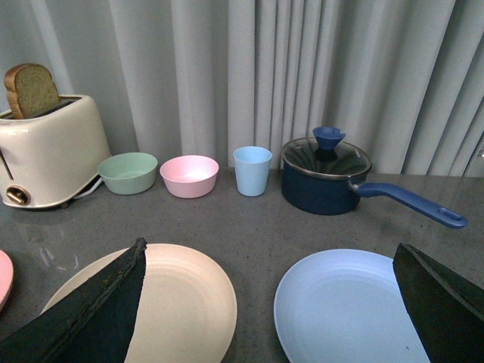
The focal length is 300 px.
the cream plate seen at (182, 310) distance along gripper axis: 0.16 metres.
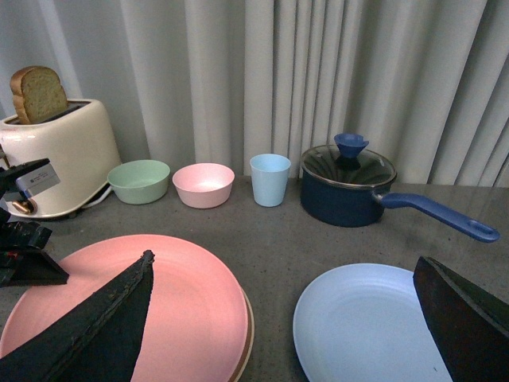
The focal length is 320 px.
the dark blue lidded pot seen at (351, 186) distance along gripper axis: 0.36 metres.
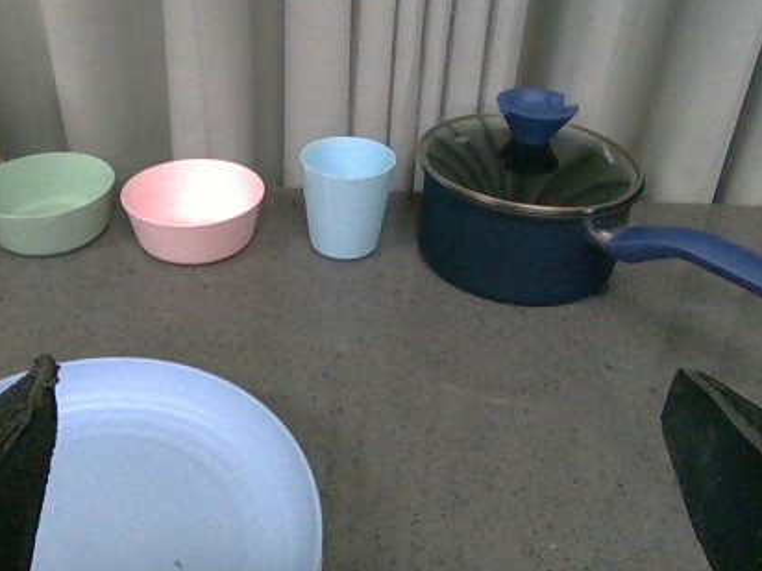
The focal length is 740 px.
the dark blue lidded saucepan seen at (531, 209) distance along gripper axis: 0.36 metres.
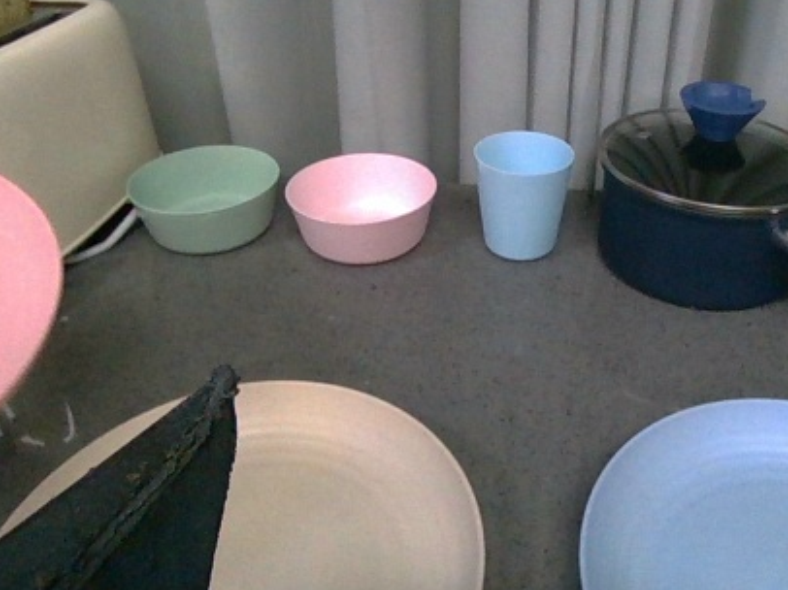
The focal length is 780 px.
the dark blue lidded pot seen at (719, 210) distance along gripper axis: 0.36 metres.
